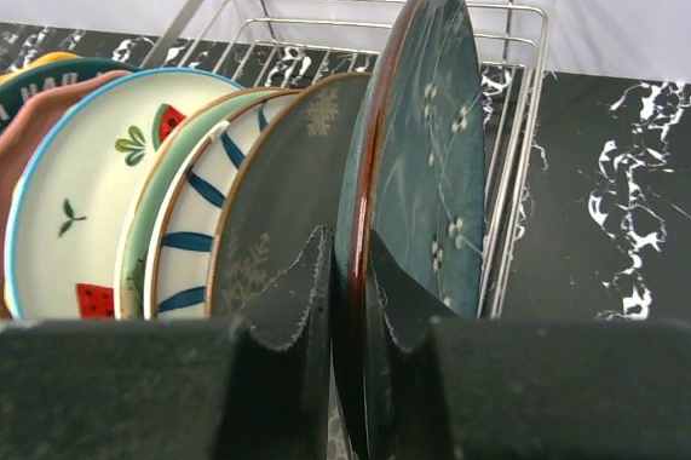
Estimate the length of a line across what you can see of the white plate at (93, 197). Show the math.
Real size ≈ 14.7 cm
Edge pixels: (12, 314), (170, 68)
Apparent size = √((170 − 12)² + (314 − 68)²) = 292 px
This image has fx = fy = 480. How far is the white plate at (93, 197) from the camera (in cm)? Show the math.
Distance from the camera = focal length × real size / apparent size = 480 × 14.7 / 292 = 24.2 cm
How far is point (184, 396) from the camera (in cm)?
3.1
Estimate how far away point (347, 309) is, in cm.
10.4
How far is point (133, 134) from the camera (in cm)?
26.8
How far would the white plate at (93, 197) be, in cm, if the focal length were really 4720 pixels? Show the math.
Distance from the camera = focal length × real size / apparent size = 4720 × 14.7 / 292 = 237.6 cm
